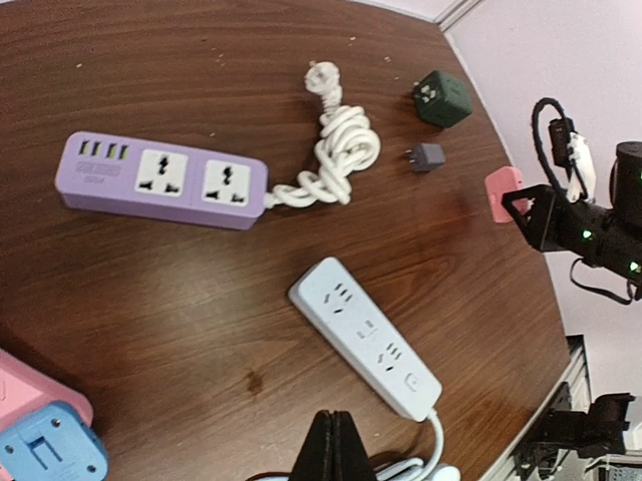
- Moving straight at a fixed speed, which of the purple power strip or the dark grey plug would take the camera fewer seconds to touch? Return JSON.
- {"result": "the purple power strip"}
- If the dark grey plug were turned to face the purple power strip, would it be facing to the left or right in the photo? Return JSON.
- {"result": "left"}
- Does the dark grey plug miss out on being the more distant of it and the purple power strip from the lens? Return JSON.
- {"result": "no"}
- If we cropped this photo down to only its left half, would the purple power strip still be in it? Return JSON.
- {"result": "yes"}
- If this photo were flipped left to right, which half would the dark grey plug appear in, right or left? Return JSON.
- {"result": "left"}
